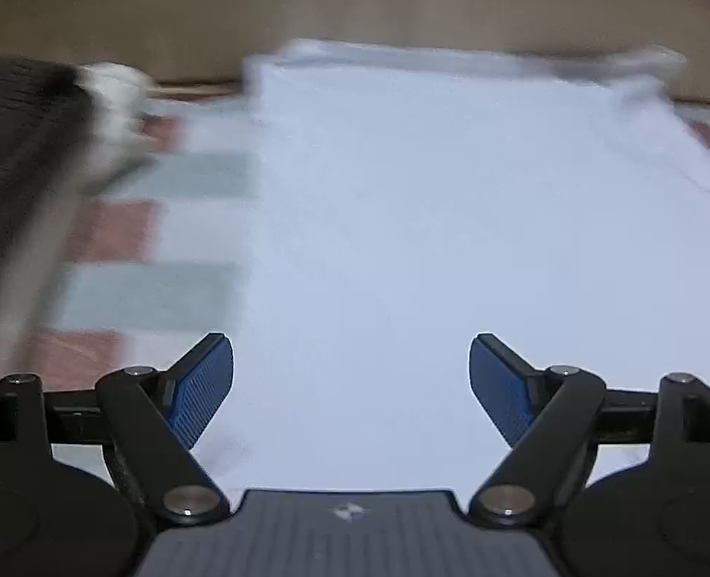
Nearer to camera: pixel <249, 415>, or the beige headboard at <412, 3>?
Pixel <249, 415>

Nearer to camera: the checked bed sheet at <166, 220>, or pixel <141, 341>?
Pixel <141, 341>

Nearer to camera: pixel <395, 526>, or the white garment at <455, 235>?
Pixel <395, 526>

